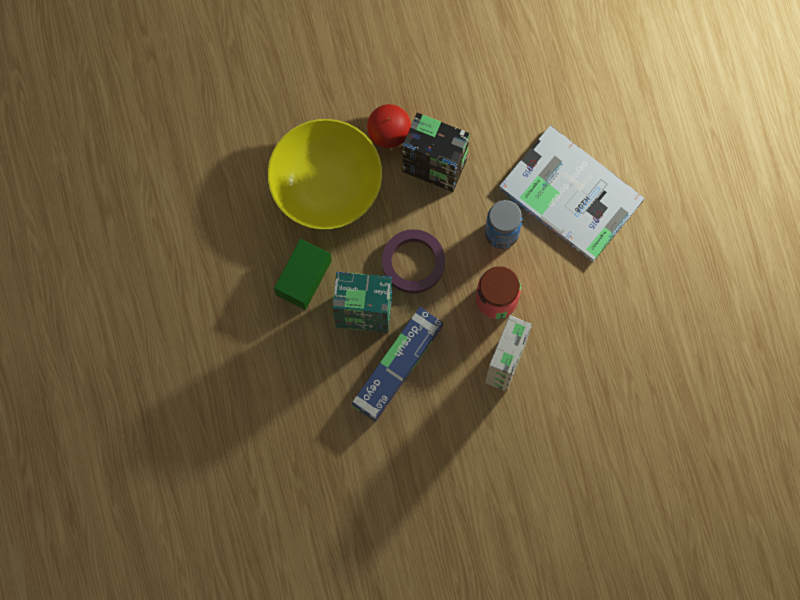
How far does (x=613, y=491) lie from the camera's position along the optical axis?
3294 mm

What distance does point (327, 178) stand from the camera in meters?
3.41

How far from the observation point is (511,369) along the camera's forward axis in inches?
124.66

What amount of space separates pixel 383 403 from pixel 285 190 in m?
0.42

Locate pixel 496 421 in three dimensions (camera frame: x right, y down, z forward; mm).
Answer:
(165, 208, 3320)

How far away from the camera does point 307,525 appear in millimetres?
3283

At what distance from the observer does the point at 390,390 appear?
3290 mm

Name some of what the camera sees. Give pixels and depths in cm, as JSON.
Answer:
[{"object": "book", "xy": [571, 193], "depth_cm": 338.2}]

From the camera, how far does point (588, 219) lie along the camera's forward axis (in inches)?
132.74

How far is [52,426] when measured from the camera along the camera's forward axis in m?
3.32

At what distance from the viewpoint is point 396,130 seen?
3.36 m

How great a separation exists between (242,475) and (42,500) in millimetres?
341

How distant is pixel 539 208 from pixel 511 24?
34.9 cm

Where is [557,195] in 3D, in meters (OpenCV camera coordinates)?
(0.274, -0.182, 3.381)

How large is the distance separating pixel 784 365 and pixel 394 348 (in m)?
0.67
